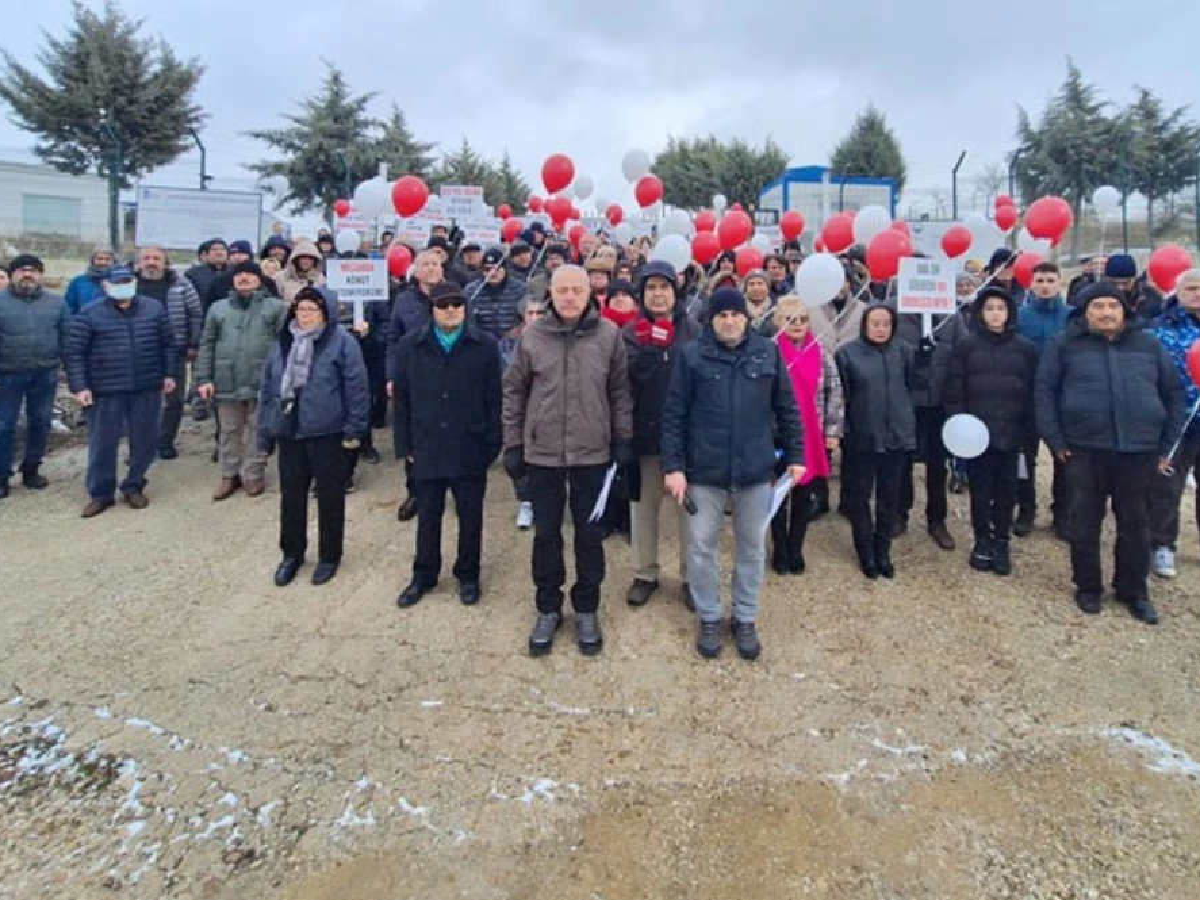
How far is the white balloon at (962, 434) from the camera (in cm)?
484.8
